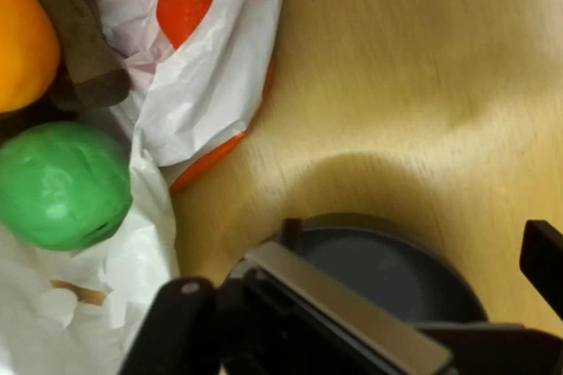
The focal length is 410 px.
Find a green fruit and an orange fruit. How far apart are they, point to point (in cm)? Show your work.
Green fruit: at (59, 187), depth ≈ 23.4 cm
Orange fruit: at (11, 44), depth ≈ 20.0 cm
Offset across the image ≈ 7.1 cm
Depth offset = 23.4 - 20.0 = 3.4 cm
Distance = sqrt(offset across the image^2 + depth offset^2) = sqrt(7.1^2 + 3.4^2) = 7.9 cm
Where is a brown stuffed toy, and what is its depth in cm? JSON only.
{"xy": [95, 77], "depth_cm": 24.1}
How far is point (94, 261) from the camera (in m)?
0.266
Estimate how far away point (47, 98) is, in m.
0.263
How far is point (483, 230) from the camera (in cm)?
28.2
